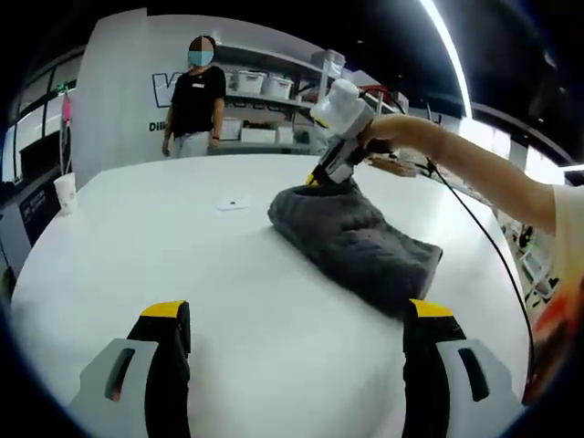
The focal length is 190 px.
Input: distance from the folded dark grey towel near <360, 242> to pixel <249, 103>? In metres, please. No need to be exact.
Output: 2.75m
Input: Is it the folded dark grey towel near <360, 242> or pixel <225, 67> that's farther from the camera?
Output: Pixel <225, 67>
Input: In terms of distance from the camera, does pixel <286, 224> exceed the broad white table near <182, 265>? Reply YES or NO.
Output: YES
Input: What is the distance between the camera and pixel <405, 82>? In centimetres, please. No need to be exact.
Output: 333cm
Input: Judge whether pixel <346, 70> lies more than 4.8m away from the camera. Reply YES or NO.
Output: NO
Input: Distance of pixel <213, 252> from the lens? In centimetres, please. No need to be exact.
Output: 22cm
